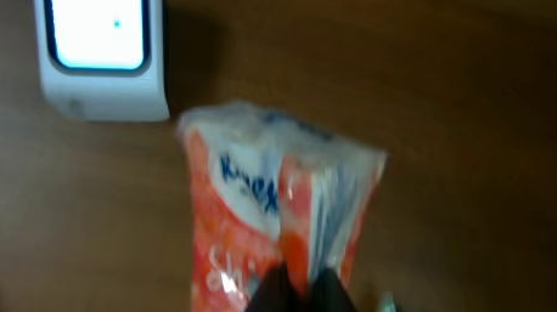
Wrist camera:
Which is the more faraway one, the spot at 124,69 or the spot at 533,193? spot at 533,193
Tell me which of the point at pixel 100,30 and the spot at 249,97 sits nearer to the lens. point at pixel 100,30
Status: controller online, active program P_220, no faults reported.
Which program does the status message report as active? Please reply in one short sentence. The active program is P_220.
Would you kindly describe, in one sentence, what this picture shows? The blurry picture shows a crumpled red-orange and white packet with blue lettering on a dark brown surface, with dark gripper tips at the bottom edge and a pale device with a bright, glowing face at the upper left.
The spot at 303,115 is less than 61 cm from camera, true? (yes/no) yes
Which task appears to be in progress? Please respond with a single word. Grasping
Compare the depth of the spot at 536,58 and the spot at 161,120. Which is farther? spot at 536,58
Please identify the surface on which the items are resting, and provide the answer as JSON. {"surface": "dark brown tabletop or similar flat surface"}
